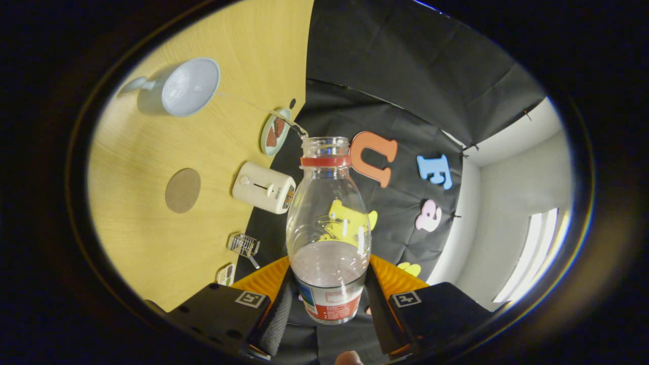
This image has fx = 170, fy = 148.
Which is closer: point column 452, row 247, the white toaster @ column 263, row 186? Should be the white toaster @ column 263, row 186.
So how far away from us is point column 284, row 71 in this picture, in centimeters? Somewhere near 37.8 centimeters.
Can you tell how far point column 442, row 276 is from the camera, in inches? The depth is 44.7 inches.
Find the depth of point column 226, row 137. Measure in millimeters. 305 millimeters.
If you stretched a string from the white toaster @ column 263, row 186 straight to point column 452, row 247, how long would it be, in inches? 65.4 inches
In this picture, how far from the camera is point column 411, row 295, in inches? Its depth is about 2.4 inches.
